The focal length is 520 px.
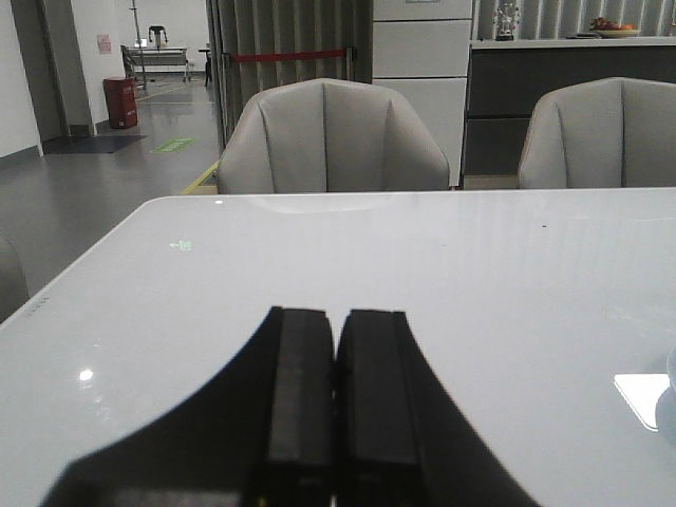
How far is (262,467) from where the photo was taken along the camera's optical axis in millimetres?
71

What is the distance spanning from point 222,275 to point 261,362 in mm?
534

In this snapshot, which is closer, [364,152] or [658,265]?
[658,265]

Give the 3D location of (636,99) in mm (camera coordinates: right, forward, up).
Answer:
(604, 1062, 265)

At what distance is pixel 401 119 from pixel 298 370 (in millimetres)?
1082

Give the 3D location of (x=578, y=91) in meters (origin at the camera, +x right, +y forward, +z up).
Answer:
(0.493, 1.075, 0.286)

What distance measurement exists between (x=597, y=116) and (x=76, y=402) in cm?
104.5

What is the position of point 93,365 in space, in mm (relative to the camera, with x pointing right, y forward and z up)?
(-210, 447, -116)

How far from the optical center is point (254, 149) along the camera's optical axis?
3.603 ft

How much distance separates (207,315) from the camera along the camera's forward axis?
52.4 centimetres

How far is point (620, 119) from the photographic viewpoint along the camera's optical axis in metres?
1.07

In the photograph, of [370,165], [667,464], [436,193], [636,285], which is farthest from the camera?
[370,165]

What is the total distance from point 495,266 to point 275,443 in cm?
57.4

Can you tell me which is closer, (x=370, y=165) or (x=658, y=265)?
(x=658, y=265)

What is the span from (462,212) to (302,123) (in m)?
0.50

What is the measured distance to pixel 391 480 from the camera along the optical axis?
0.07 metres

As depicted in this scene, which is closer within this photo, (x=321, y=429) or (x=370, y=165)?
(x=321, y=429)

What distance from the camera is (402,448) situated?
74mm

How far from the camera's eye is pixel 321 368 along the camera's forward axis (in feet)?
0.31

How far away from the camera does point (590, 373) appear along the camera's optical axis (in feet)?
1.38

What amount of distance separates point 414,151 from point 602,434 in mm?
806

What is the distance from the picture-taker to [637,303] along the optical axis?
52.5 cm

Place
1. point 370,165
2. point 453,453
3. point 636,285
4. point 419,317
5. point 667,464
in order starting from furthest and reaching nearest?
point 370,165
point 636,285
point 419,317
point 667,464
point 453,453
